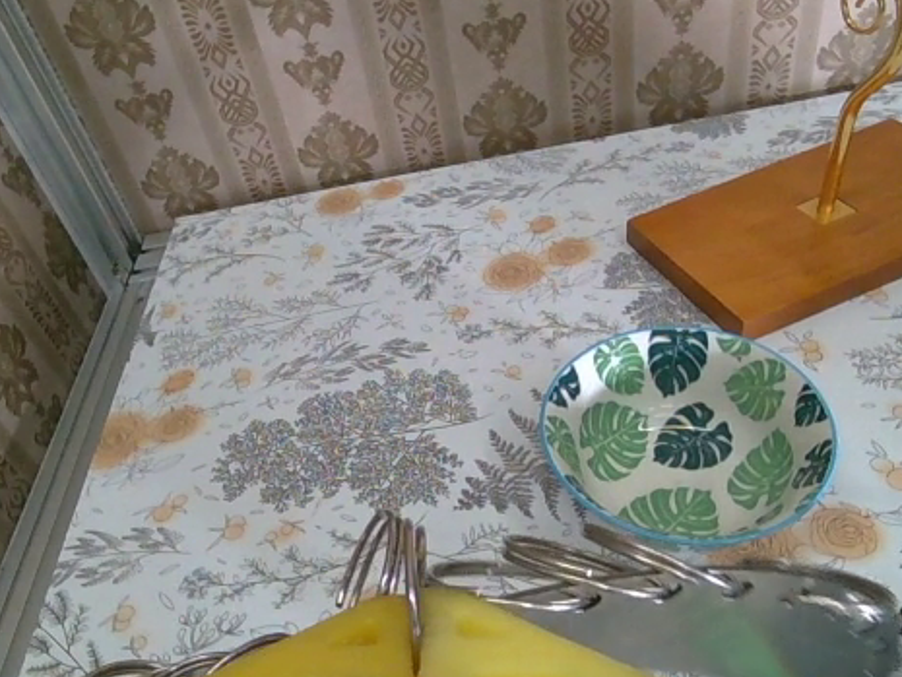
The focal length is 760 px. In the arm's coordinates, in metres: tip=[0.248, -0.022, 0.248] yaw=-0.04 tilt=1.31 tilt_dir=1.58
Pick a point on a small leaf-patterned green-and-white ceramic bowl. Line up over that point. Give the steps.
Small leaf-patterned green-and-white ceramic bowl: at (683, 431)
Going straight down, the gripper lands: below the image
Offset right in the image ~ 0.099 m
Offset up in the image ~ 0.211 m
Image right, in the arm's axes = (cos(yaw), sin(yaw)) = (cos(-0.04), sin(-0.04)) = (0.999, -0.040)
Image up, in the arm's axes = (-sin(yaw), cos(yaw)) = (0.040, 0.999)
Move = offset right * image right + offset up * image up = 0.099 * (0.999, -0.040) + 0.211 * (0.040, 0.999) = (0.107, 0.207) m
New position = tip + move = (0.248, -0.022) + (0.107, 0.207) = (0.355, 0.185) m
Length of the move = sqrt(0.107**2 + 0.207**2) = 0.233 m
Lined up before moving (within 0.02 m)? 0.233 >= 0.02, so no
